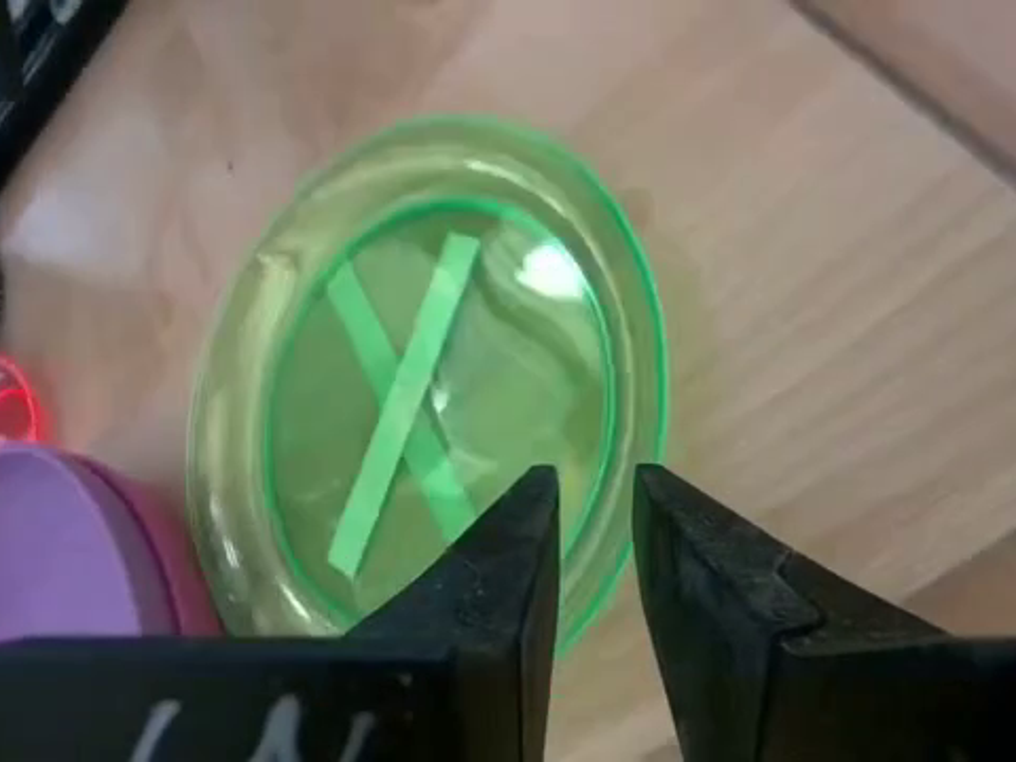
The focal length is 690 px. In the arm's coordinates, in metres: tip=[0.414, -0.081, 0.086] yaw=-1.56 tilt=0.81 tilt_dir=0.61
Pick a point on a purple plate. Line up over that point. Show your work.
Purple plate: pixel (26, 561)
Where the gripper would land: (689, 528)
Gap right in the picture ≈ -0.246 m
Gap up in the picture ≈ -0.003 m
Picture right, in the arm's axes = (cos(yaw), sin(yaw)) = (cos(-1.56), sin(-1.56)) = (0.011, -1.000)
Picture up, in the arm's axes = (-sin(yaw), cos(yaw)) = (1.000, 0.011)
Move = gap right × picture right + gap up × picture up = -0.246 × (0.011, -1.000) + (-0.003) × (1.000, 0.011) = (-0.006, 0.246) m
Goal = tip + move = (0.414, -0.081) + (-0.006, 0.246) = (0.408, 0.165) m
Length of the move = √((-0.006)² + 0.246²) = 0.246 m
Already lined up (within 0.02 m)? 0.246 ≥ 0.02, so no
